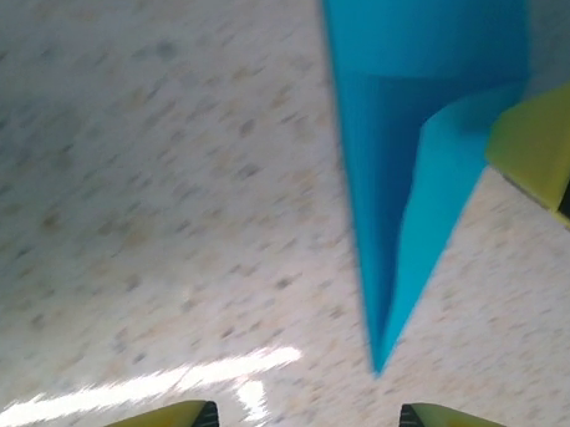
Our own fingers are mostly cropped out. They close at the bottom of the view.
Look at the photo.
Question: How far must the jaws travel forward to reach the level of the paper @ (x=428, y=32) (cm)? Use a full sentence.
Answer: Ignoring sideways offset, the paper @ (x=428, y=32) is ahead of the fingertips along the gripper's pointing direction by 11.3 cm.

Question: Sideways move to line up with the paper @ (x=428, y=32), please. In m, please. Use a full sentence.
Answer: The lateral move that lines the hand up with the paper @ (x=428, y=32) is 0.040 m right.

